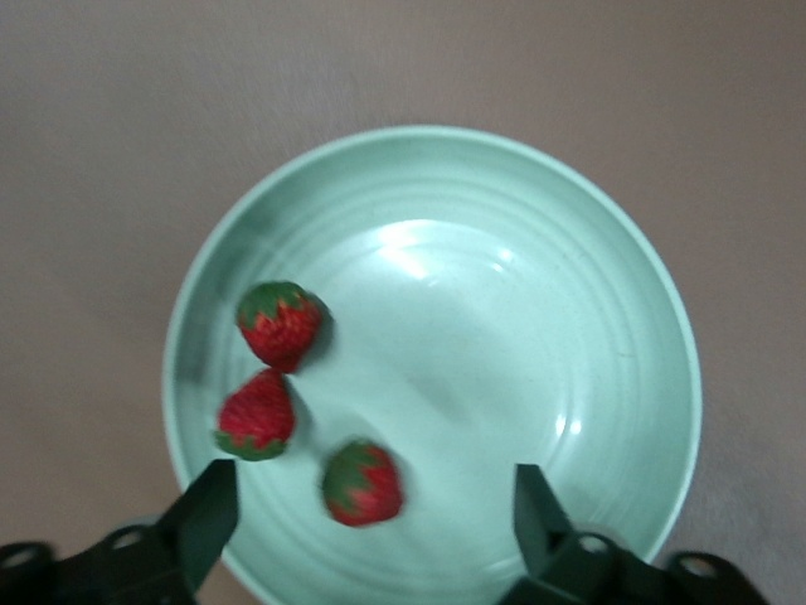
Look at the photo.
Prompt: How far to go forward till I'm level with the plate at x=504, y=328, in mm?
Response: Approximately 37 millimeters.

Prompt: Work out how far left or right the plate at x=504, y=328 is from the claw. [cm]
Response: Right: 4.9 centimeters.

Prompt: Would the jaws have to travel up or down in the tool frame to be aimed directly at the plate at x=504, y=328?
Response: Up.

